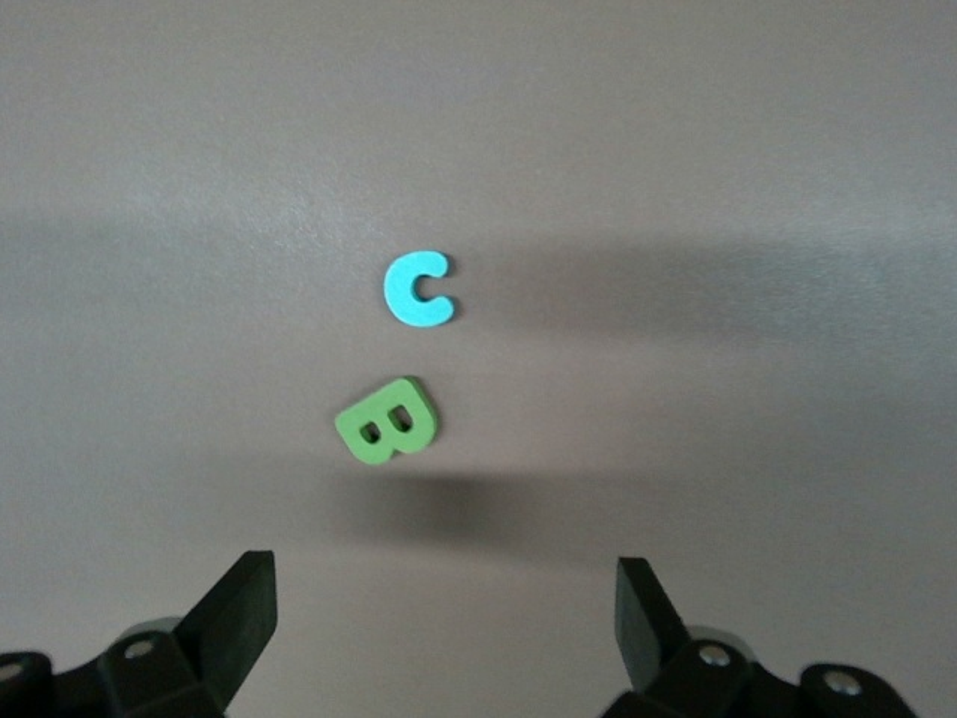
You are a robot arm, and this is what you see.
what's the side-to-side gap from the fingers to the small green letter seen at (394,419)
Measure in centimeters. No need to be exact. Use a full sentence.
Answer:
The side-to-side move that centers the gripper on the small green letter seen at (394,419) is 2 cm to the left.
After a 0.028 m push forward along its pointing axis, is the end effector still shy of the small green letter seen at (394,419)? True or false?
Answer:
True.
